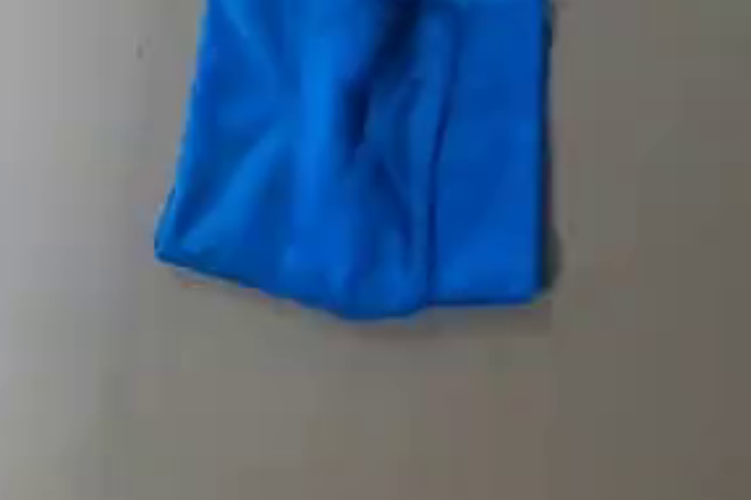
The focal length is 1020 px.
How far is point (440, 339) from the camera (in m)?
0.46
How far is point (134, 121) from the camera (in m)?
0.44
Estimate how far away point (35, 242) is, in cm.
45.3
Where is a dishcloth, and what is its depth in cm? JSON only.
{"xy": [365, 119], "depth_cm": 41.7}
